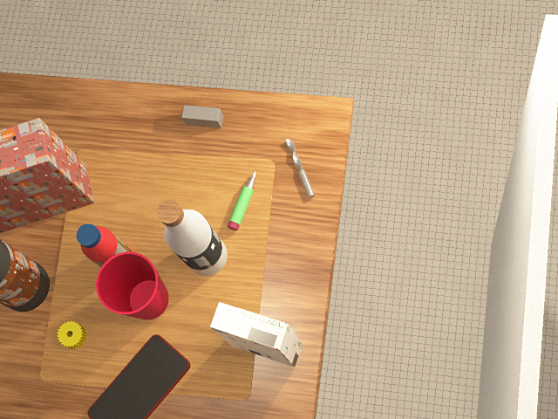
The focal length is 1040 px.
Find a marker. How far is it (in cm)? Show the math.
Position in the image: (241, 204)
Edge pixels: (232, 228), (255, 172)
Span in the image = √((255 - 232)² + (228 - 172)²) = 61 px
Actual span ≈ 9.1 cm
Distance from the camera = focal length × actual span / span in the image = 1040 × 9.1 / 61 = 155.1 cm
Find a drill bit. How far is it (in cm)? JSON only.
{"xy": [301, 171], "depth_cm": 150.2}
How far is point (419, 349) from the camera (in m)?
2.246
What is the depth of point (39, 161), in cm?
135.6
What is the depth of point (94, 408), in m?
1.447
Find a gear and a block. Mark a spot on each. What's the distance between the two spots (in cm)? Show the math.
Gear: pixel (76, 336), depth ≈ 146.7 cm
Block: pixel (202, 116), depth ≈ 152.6 cm
Difference across the image ≈ 36.2 cm
Depth difference = 152.6 - 146.7 = 5.9 cm
Total distance = √(difference across the image² + depth difference²) = √(36.2² + 5.9²) = 36.7 cm
